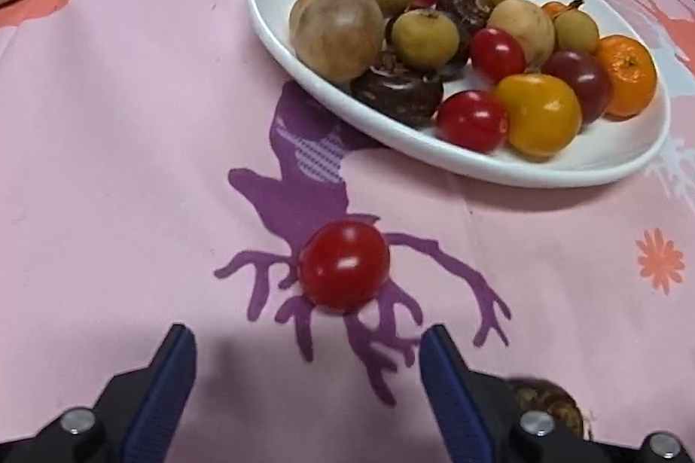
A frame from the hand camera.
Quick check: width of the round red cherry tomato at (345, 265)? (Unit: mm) 33 millimeters
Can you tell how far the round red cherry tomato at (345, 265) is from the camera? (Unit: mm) 147 millimeters
